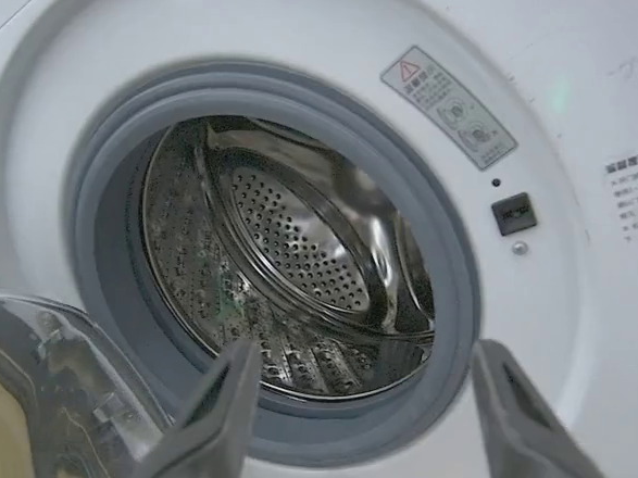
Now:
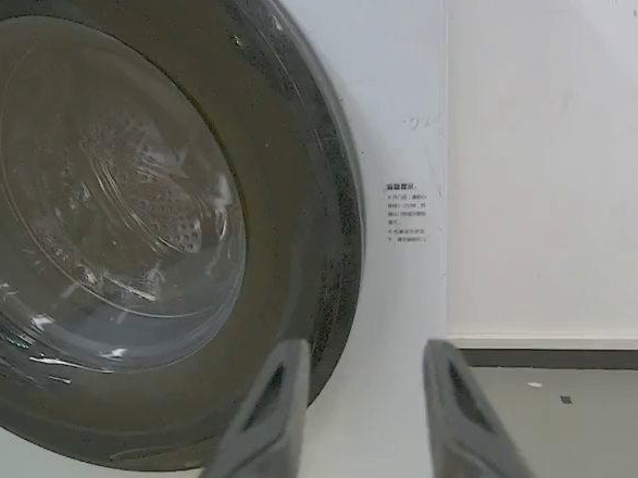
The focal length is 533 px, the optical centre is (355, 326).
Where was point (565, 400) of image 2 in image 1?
out of view
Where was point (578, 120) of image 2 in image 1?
out of view
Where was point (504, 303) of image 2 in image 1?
out of view
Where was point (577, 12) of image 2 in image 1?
out of view
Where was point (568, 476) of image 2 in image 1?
out of view
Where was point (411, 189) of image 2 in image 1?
out of view
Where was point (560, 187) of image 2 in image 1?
out of view
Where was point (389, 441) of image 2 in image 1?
out of view
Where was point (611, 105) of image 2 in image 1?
out of view
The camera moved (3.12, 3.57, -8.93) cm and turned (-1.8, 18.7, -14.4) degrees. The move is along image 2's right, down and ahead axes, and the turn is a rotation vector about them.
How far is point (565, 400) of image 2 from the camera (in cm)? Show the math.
Same point in image 1: out of view, so can't triangulate
Estimated depth ≈ 95.0 cm
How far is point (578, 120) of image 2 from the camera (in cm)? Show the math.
Same point in image 1: out of view, so can't triangulate
Estimated depth ≈ 81.7 cm
